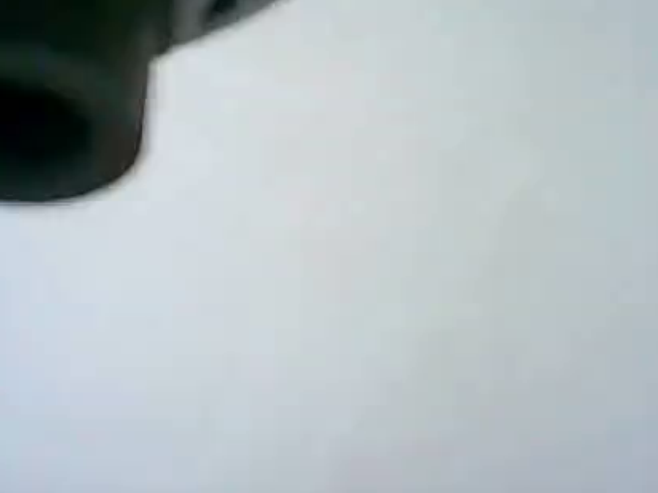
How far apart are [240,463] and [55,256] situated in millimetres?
111

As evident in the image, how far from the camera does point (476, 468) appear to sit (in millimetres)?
300

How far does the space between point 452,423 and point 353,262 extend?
3.01 inches

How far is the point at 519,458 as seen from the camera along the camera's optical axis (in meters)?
0.301

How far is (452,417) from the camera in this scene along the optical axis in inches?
11.73

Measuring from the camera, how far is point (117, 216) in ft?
0.942

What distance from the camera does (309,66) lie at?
30.1cm

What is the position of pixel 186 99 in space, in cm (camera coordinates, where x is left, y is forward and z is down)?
(5.8, 29.3, -6.0)

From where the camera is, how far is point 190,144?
0.292 metres

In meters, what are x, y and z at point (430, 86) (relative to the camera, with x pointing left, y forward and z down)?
(-0.042, 0.306, -0.067)

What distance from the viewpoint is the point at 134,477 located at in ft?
0.942

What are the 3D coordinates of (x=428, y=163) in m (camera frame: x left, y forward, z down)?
(-0.042, 0.306, -0.035)

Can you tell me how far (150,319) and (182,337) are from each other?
0.015 meters

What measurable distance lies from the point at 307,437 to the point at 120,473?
76 mm

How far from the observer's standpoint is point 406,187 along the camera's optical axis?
1.001ft

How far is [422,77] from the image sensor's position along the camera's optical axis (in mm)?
306

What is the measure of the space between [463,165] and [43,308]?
0.181 m

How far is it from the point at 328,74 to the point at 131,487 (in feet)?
0.611
